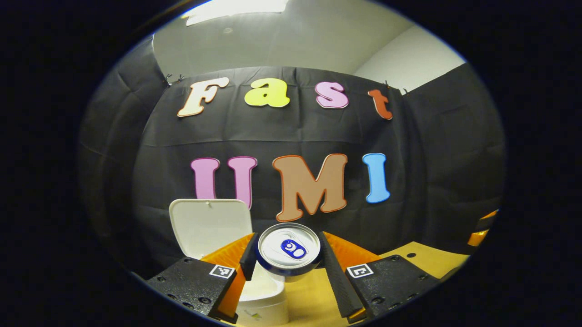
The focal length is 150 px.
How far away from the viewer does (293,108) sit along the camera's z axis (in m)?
0.64

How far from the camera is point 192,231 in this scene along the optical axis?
0.23 m

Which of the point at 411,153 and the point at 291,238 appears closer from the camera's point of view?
the point at 291,238

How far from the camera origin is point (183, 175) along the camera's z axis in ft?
1.70

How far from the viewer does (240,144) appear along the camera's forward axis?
0.57 m

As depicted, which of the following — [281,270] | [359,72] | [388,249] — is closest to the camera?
[281,270]

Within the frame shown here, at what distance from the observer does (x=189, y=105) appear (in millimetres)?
580

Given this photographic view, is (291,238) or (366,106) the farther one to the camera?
(366,106)

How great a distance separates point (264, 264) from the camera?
0.10 m

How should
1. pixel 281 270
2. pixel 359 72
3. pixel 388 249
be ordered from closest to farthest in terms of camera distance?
1. pixel 281 270
2. pixel 388 249
3. pixel 359 72

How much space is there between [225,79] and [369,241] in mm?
1291

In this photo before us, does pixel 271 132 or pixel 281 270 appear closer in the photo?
pixel 281 270

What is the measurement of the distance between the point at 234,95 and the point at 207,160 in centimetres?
39.7

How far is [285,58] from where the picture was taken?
136.7cm

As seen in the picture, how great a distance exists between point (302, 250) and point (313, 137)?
55.9 centimetres

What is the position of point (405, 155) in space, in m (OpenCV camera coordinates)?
(0.618, -0.059, 0.598)

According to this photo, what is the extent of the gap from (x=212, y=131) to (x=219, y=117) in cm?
8.4

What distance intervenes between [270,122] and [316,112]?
22.8cm

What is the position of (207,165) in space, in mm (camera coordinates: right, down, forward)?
(-357, 4, 540)

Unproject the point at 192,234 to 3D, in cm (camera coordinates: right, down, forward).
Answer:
(-21.7, 17.2, 22.3)

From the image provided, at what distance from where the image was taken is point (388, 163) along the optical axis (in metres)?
0.61

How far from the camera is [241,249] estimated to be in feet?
0.33

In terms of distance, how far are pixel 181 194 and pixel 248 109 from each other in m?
0.55
